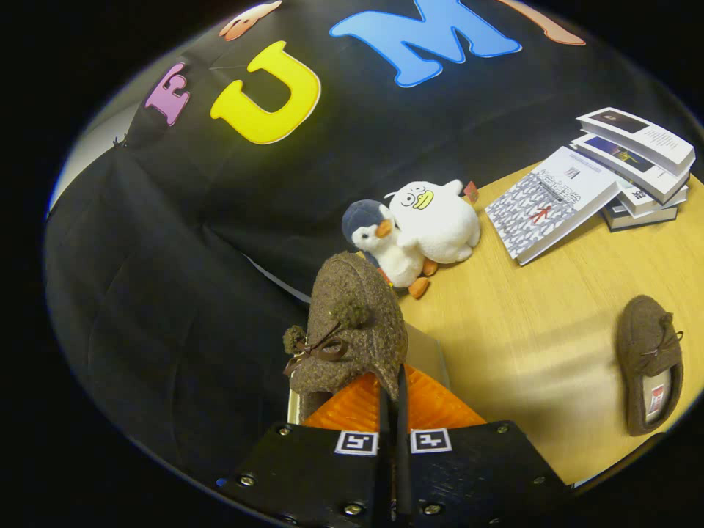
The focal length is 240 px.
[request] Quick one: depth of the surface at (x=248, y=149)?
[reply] 568 millimeters
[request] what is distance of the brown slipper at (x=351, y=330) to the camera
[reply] 139 millimeters
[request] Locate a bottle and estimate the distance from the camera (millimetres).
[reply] I can't tell, because I don't see any bottle.
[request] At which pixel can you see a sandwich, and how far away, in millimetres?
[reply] There isn't a sandwich in this view.
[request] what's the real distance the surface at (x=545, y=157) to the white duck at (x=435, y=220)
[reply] 383 millimeters
